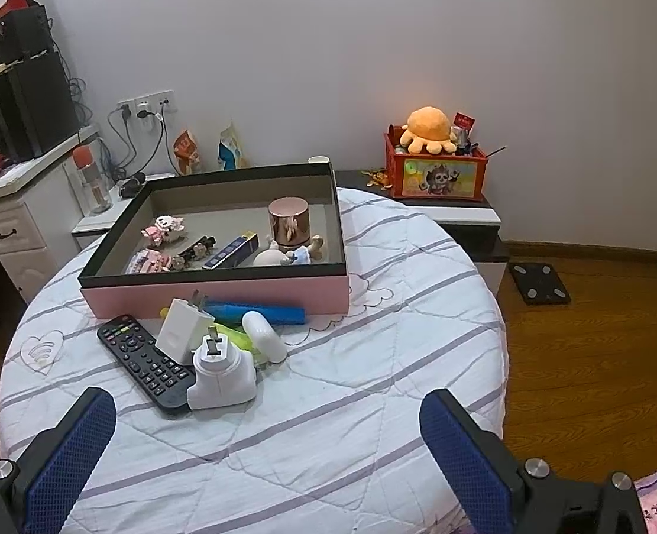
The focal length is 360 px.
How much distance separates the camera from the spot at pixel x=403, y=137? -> 46in.
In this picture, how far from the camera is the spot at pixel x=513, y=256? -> 63in.
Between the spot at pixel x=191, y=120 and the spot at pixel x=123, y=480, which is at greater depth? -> The spot at pixel x=191, y=120.
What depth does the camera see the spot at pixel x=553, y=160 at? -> 52in.
